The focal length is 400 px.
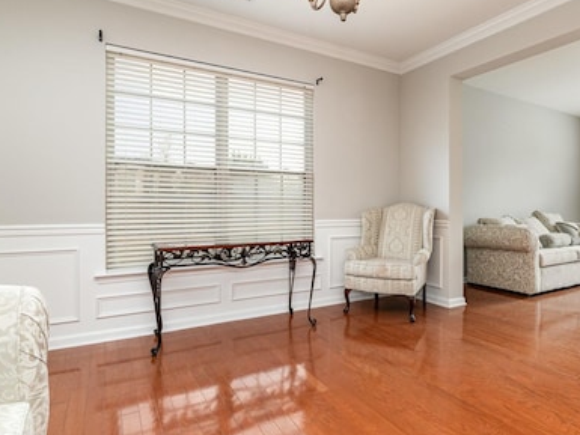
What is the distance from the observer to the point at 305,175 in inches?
164

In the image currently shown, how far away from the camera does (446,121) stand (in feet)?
13.0

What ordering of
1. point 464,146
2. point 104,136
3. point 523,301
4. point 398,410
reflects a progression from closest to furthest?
point 398,410, point 104,136, point 523,301, point 464,146

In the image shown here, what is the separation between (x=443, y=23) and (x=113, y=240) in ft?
11.3

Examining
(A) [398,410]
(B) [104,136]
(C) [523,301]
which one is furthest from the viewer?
(C) [523,301]

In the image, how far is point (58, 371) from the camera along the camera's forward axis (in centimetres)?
297

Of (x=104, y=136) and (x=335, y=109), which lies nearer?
(x=104, y=136)

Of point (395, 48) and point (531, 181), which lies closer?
point (395, 48)

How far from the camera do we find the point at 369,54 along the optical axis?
434cm

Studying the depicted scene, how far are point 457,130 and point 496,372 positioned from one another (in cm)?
256

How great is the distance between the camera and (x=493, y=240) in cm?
464

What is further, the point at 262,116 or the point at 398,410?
the point at 262,116

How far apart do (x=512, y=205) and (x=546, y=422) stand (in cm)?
477

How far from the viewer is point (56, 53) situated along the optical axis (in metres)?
3.31

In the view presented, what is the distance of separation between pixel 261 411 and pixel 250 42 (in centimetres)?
318

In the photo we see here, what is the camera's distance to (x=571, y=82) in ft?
15.6

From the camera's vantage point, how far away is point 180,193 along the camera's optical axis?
3.70m

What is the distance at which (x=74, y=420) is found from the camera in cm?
229

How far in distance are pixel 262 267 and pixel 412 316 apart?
4.92 ft

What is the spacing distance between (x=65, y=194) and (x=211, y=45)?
1720 mm

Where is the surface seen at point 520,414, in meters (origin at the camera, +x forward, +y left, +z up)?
(1.90, -1.19, -1.02)

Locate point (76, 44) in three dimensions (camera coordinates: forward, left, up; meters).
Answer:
(3.36, 1.57, 1.33)

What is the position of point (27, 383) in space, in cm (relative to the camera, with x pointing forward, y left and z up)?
(145, 79, -51)
